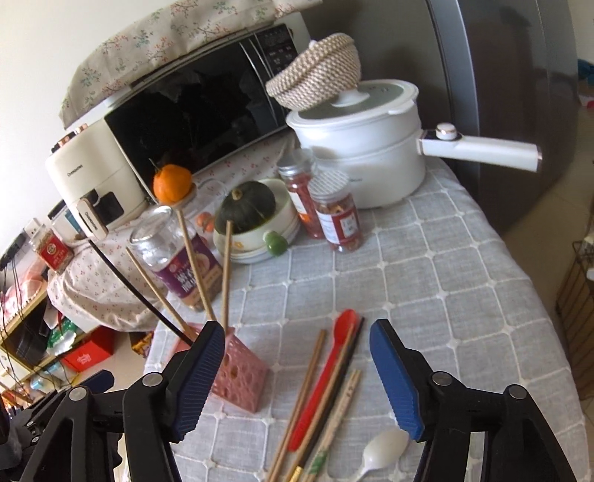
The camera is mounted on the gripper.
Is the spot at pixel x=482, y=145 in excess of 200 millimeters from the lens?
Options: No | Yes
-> Yes
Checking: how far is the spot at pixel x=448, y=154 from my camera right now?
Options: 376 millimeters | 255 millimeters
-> 376 millimeters
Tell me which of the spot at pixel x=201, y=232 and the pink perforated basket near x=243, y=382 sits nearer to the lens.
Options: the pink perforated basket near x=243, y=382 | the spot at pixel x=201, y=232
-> the pink perforated basket near x=243, y=382
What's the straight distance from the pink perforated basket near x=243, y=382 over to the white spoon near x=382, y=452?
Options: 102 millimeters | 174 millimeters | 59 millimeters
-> 174 millimeters
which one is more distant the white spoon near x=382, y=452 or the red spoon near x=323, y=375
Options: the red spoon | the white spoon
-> the red spoon
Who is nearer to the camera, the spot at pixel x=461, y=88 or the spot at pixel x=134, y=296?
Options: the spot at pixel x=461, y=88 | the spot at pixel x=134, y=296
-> the spot at pixel x=461, y=88
